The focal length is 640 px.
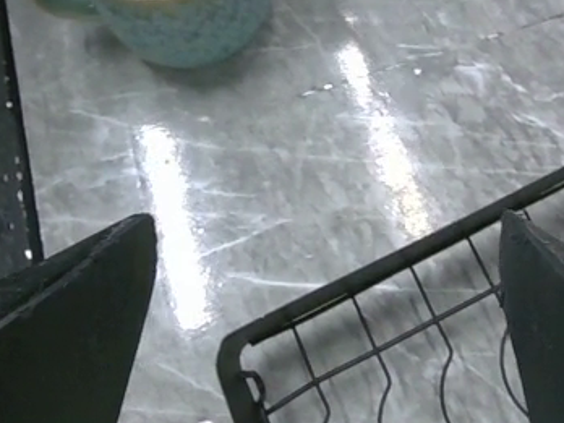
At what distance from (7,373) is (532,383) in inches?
3.58

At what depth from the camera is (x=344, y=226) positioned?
38.1cm

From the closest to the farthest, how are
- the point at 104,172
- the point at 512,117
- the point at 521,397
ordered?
the point at 521,397, the point at 512,117, the point at 104,172

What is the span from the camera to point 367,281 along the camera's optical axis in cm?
32.5

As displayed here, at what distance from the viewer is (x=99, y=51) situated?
0.437m

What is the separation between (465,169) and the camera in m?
0.379

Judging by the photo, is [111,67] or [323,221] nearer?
[323,221]

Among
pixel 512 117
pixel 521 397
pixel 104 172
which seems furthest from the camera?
pixel 104 172

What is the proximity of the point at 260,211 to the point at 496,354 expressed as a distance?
0.522 ft

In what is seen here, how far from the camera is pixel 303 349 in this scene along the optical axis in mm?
360

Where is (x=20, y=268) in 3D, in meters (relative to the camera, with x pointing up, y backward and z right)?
(-0.033, -0.402, -0.155)

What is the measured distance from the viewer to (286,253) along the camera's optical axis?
38.2 cm

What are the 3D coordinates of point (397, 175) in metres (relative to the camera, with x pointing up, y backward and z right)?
(0.022, -0.384, 0.071)

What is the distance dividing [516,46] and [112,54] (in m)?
0.270

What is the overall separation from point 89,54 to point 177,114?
80 millimetres

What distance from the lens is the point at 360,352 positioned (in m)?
0.361

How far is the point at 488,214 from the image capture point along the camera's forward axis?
320 mm

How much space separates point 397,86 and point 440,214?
88 mm

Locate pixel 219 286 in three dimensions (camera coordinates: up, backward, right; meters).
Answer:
(-0.043, -0.383, -0.035)

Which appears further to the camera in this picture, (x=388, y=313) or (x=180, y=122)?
(x=180, y=122)

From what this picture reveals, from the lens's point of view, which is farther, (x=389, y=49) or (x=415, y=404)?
(x=389, y=49)

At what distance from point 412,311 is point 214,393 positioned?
119 millimetres

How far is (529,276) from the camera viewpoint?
0.122 m
